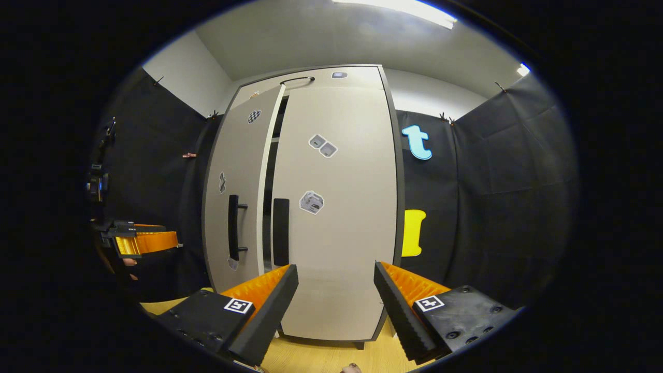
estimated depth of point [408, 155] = 92.0cm
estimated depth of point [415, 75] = 155.2cm
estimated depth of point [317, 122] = 36.0cm
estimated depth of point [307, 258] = 31.1cm
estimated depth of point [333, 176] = 33.1cm
